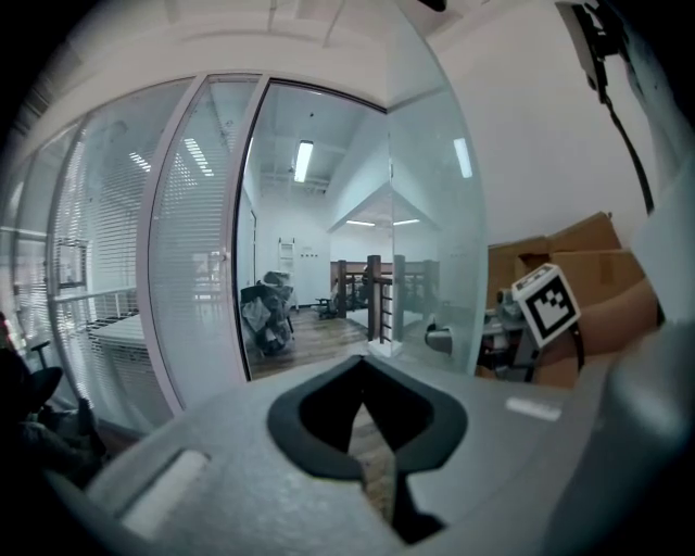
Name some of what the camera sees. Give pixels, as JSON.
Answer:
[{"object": "door", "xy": [433, 217]}]

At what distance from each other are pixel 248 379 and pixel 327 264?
11.925ft

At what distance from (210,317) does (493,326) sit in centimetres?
88.8

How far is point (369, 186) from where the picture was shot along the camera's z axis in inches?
85.25

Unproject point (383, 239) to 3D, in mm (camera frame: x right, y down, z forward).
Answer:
(889, -1017, 4543)

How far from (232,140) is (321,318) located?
123.31 inches

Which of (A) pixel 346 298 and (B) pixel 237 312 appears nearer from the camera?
(B) pixel 237 312

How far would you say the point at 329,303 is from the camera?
10.733 ft

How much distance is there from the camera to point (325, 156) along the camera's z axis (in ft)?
9.73

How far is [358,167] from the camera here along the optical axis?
93.71 inches

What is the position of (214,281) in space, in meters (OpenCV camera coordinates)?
(-0.579, 0.028, 0.568)

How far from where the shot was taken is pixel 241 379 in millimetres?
601

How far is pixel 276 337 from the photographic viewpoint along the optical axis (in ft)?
5.43

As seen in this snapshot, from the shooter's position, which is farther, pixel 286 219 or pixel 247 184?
pixel 286 219

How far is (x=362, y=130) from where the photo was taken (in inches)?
84.06

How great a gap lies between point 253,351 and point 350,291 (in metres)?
2.27

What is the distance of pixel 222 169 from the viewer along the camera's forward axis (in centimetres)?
54.6

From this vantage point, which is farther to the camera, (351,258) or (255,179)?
(351,258)
